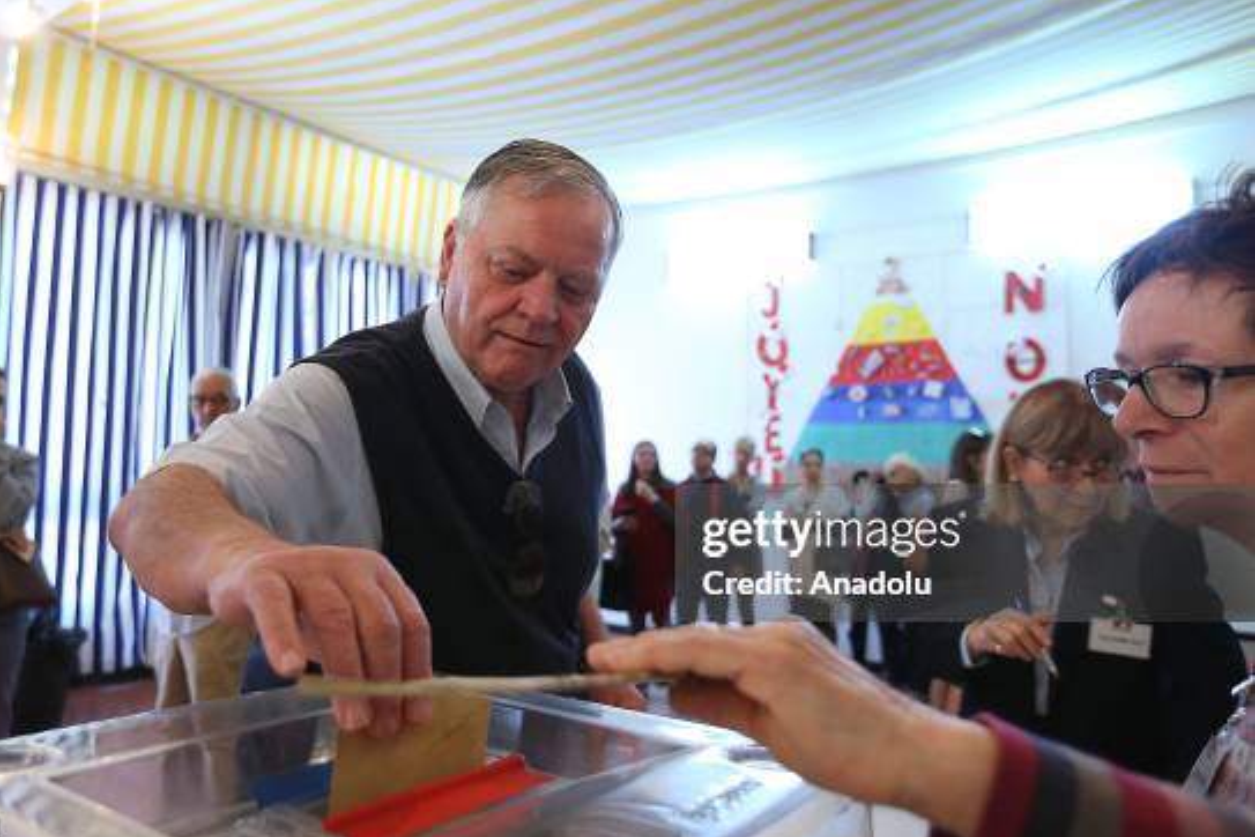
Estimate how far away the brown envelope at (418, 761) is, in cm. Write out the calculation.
Endpoints: (332, 772), (489, 722)
True span ≈ 12.5 cm
Apparent span = √((489 − 332)² + (772 − 722)²) = 165 px
Focal length ≈ 910 px
Depth = focal length × true span / apparent span = 910 × 12.5 / 165 = 68.9 cm
